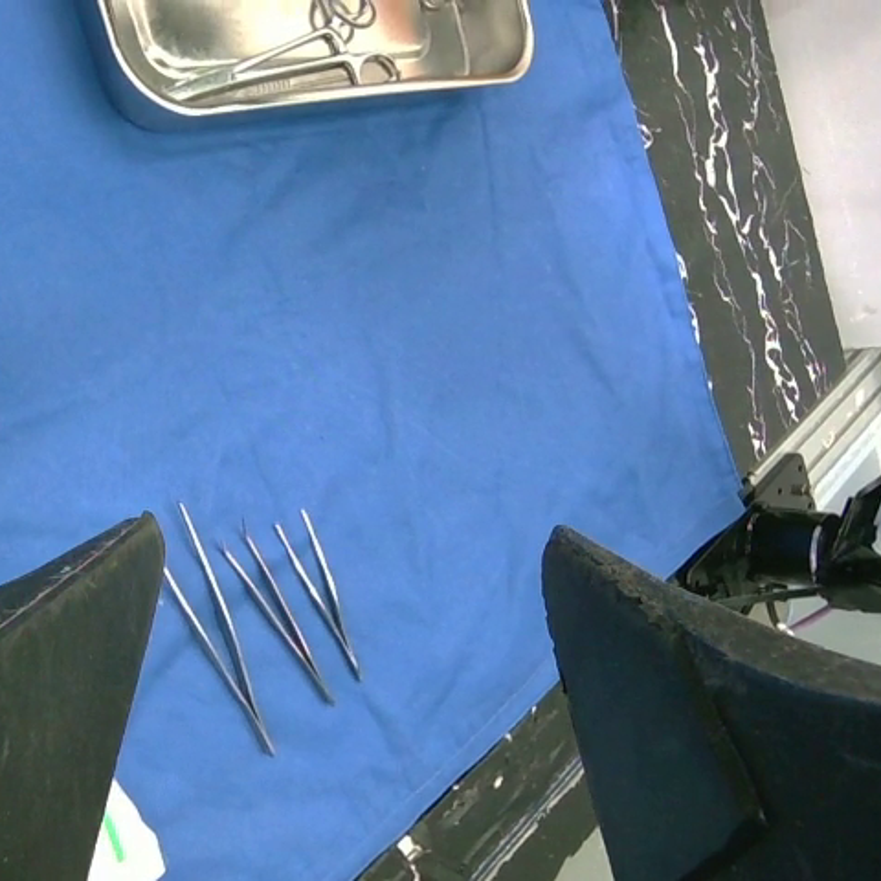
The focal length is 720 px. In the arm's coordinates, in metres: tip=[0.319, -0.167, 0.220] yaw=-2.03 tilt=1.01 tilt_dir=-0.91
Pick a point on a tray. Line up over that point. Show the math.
Tray: pixel (175, 59)
Spot straight below the gripper: (93, 484)
Error right in the image ≈ 0.036 m
Error up in the image ≈ 0.196 m
Image right, in the arm's axes = (cos(yaw), sin(yaw)) = (cos(-2.03), sin(-2.03)) = (-0.443, -0.896)
Image up, in the arm's axes = (-sin(yaw), cos(yaw)) = (0.896, -0.443)
Move = error right · image right + error up · image up = 0.036 · (-0.443, -0.896) + 0.196 · (0.896, -0.443) = (0.160, -0.119) m
Target = tip + move = (0.319, -0.167) + (0.160, -0.119) = (0.479, -0.286) m
Distance to move = √(0.160² + (-0.119)²) = 0.199 m
Already lined up (within 0.02 m)? 0.199 ≥ 0.02, so no
